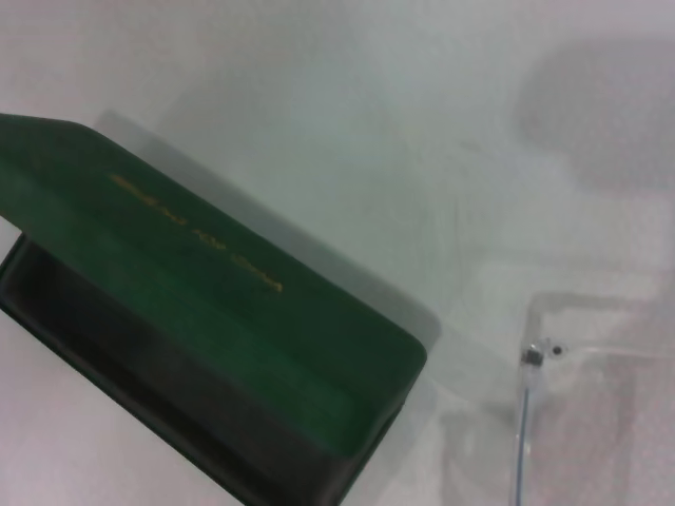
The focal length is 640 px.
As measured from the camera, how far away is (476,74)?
23.8 centimetres

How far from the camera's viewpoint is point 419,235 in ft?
0.765

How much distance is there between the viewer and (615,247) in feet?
0.717

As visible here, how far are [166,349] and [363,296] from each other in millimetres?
76

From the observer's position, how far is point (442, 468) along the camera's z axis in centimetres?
21.9

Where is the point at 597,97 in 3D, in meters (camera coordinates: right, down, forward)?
(0.089, -0.056, 0.228)

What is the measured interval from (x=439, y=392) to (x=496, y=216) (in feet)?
0.215

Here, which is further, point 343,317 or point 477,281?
point 477,281

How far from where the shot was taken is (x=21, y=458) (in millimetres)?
255

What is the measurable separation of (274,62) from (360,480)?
0.162m

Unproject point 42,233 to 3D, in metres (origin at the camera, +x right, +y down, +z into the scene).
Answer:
(-0.084, -0.006, 0.179)

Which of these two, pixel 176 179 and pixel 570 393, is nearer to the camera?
pixel 570 393

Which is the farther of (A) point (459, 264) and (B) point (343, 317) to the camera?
(A) point (459, 264)

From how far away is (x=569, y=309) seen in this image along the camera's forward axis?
0.218 metres

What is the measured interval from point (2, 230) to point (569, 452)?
238 millimetres

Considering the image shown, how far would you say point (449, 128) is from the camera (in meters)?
0.237

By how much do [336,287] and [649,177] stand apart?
0.113 m

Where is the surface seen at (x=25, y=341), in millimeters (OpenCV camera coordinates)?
(-130, 35, 262)

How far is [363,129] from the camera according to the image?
0.244 metres

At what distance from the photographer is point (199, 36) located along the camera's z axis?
26.4 cm

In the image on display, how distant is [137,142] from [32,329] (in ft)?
0.275
